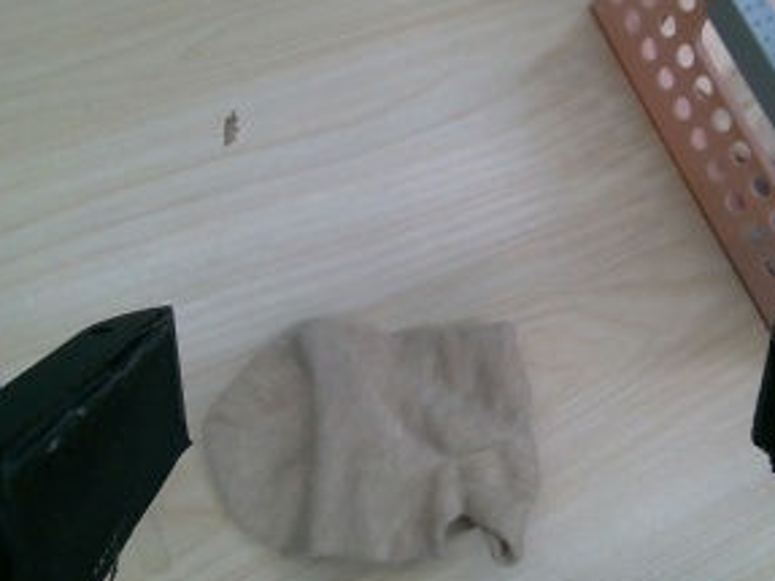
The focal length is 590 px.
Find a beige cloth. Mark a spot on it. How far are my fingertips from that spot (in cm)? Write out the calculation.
Where the fingertips would meet: at (465, 336), depth ≈ 11.4 cm
Beige cloth: at (371, 444), depth ≈ 22.1 cm
Ahead = object depth - fingertip depth = 22.1 - 11.4 = 10.7 cm
Right of the fingertips ≈ -2.6 cm
Down from the fingertips ≈ 4.8 cm
Distance = √(ahead² + right² + down²) = √(10.7² + (-2.6)² + 4.8²) = 12.0 cm
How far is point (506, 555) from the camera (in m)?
0.204
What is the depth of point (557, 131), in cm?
26.4
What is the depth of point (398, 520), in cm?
21.3
